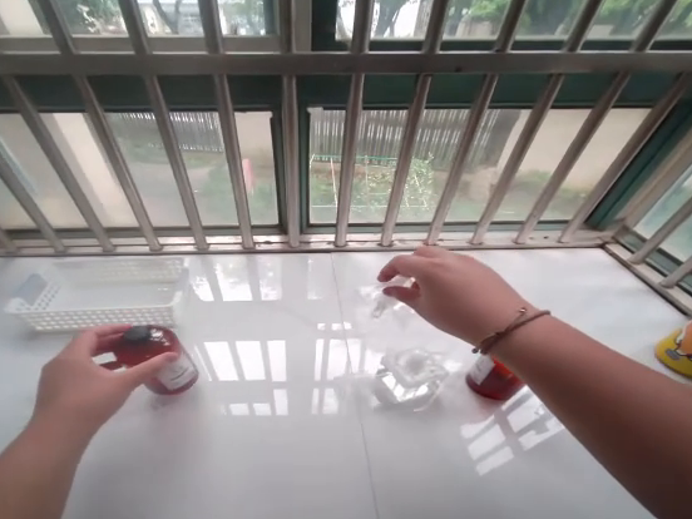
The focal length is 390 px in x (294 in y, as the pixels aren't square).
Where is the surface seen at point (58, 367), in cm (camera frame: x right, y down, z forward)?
(-27.7, 13.6, 33.2)

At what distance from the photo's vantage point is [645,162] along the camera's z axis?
85.0 centimetres

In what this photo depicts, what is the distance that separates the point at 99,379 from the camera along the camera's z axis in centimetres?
33.9

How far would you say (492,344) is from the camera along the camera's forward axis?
12.27 inches

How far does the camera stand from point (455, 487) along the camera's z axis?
402 mm

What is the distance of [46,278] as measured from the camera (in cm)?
63.8

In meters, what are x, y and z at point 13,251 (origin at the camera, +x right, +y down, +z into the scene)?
(-0.709, -0.022, 0.775)

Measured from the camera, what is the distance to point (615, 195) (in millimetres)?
905

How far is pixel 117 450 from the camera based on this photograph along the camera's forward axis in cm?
41.5

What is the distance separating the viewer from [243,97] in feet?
2.207

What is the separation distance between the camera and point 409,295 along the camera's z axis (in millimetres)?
407
